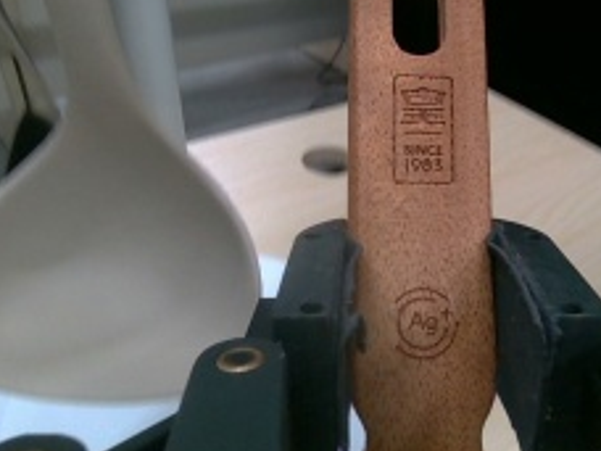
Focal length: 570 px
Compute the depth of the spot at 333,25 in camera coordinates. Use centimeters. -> 177.4 cm
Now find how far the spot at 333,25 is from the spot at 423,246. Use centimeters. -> 179.8 cm
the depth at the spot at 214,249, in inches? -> 6.8 in
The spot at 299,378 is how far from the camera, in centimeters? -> 7.4 cm
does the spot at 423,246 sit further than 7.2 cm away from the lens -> Yes
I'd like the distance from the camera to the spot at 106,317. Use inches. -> 6.9 in
